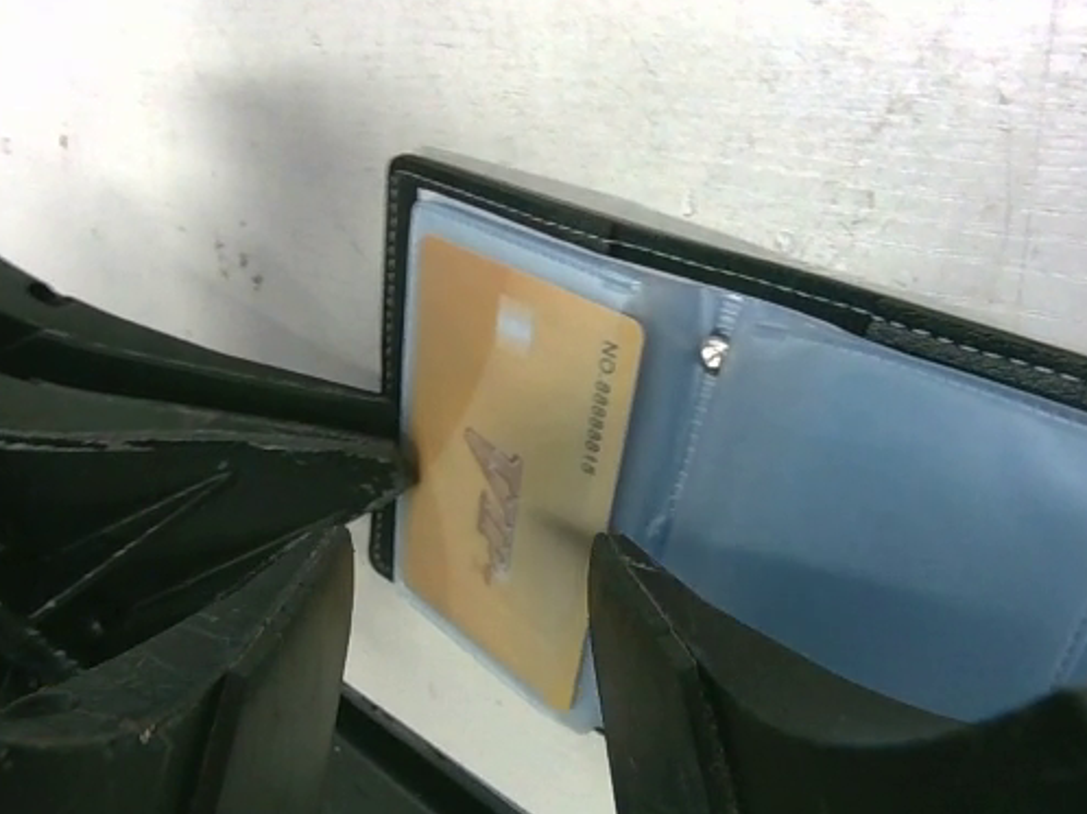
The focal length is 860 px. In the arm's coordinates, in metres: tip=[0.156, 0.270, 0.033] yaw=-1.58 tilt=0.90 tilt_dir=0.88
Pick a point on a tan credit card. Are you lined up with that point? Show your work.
Tan credit card: at (522, 387)
Where the gripper would land if it went straight down: (540, 515)
Gap right in the picture ~ -0.004 m
Gap up in the picture ~ 0.024 m
Picture right, in the arm's axes = (cos(yaw), sin(yaw)) = (cos(-1.58), sin(-1.58)) = (-0.009, -1.000)
Picture up, in the arm's axes = (-sin(yaw), cos(yaw)) = (1.000, -0.009)
Move = gap right * picture right + gap up * picture up = -0.004 * (-0.009, -1.000) + 0.024 * (1.000, -0.009) = (0.024, 0.004) m
Target = tip + move = (0.156, 0.270) + (0.024, 0.004) = (0.180, 0.274) m
Length of the move = sqrt(0.024**2 + 0.004**2) = 0.024 m
Lined up (within 0.02 m)? 0.024 >= 0.02, so no
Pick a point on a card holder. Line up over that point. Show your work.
Card holder: at (963, 540)
Where the gripper would land if it went straight down: (540, 515)
Gap right in the picture ~ 0.070 m
Gap up in the picture ~ 0.018 m (measured in the arm's xy plane; from this camera angle, the point appears below the landing spot)
Picture right, in the arm's axes = (cos(yaw), sin(yaw)) = (cos(-1.58), sin(-1.58)) = (-0.009, -1.000)
Picture up, in the arm's axes = (-sin(yaw), cos(yaw)) = (1.000, -0.009)
Move = gap right * picture right + gap up * picture up = 0.070 * (-0.009, -1.000) + 0.018 * (1.000, -0.009) = (0.017, -0.070) m
Target = tip + move = (0.156, 0.270) + (0.017, -0.070) = (0.173, 0.200) m
Length of the move = sqrt(0.017**2 + (-0.070)**2) = 0.072 m
Lined up to begin with (within 0.02 m)? 0.072 >= 0.02, so no
